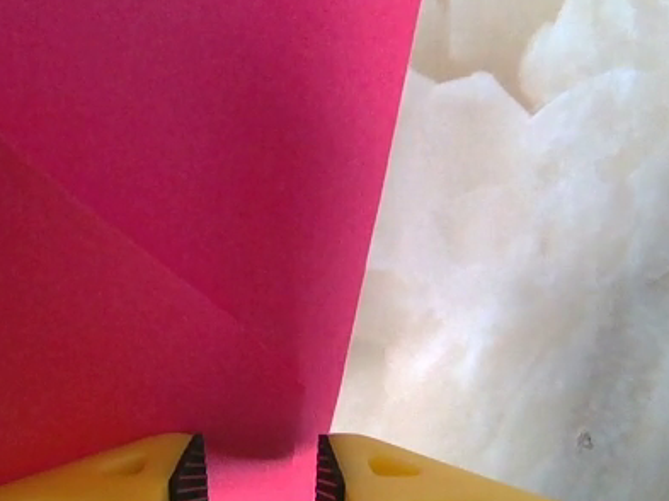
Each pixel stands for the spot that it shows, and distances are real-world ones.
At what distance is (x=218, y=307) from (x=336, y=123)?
0.028 meters

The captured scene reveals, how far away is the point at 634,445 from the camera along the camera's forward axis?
8.51 inches

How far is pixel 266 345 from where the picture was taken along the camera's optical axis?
0.093m

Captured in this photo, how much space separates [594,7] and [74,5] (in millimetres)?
94

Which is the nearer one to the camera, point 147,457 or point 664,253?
point 147,457

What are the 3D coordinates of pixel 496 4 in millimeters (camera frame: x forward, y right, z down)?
(103, 24, -37)

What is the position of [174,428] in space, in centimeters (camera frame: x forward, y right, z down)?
(8.7, -2.1, 2.3)

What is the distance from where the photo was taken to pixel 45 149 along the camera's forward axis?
6.4cm

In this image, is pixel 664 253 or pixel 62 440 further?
pixel 664 253

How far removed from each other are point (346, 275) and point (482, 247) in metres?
0.035

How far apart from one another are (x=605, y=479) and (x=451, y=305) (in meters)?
0.119

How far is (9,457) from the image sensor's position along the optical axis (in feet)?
0.242

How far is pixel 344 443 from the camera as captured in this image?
3.43 inches

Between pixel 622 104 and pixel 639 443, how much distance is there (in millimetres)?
124

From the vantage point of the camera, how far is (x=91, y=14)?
62 millimetres

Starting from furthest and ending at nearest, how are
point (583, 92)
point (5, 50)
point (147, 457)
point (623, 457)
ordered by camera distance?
point (623, 457) → point (583, 92) → point (147, 457) → point (5, 50)

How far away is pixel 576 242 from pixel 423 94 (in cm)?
6.4

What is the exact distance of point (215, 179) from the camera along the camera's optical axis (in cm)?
7.8

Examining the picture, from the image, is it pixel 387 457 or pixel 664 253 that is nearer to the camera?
pixel 387 457

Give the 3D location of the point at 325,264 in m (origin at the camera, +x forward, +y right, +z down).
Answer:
(0.096, -0.001, 0.002)

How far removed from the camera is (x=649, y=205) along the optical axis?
0.534ft

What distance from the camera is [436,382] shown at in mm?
129

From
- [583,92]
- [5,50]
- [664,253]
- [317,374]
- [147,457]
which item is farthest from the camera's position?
[664,253]
